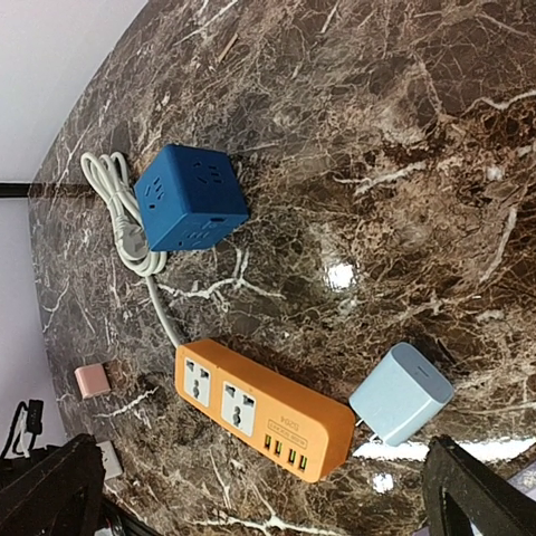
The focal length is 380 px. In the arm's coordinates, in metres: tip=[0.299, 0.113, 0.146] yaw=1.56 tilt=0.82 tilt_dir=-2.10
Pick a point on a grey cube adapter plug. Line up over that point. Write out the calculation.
Grey cube adapter plug: at (405, 391)
Going straight down, the gripper lands at: (437, 347)
Error right in the image: about -0.007 m
Error up in the image: about -0.018 m
Image right, in the arm's axes = (cos(yaw), sin(yaw)) = (cos(1.56), sin(1.56)) = (0.011, 1.000)
Image up, in the arm's axes = (-sin(yaw), cos(yaw)) = (-1.000, 0.011)
Move = error right * image right + error up * image up = -0.007 * (0.011, 1.000) + (-0.018) * (-1.000, 0.011) = (0.018, -0.007) m
Target = tip + move = (0.299, 0.113) + (0.018, -0.007) = (0.317, 0.106) m
Length of the move = sqrt(0.018^2 + (-0.007)^2) = 0.019 m
Lined up to begin with (within 0.02 m)? 0.019 < 0.02, so yes
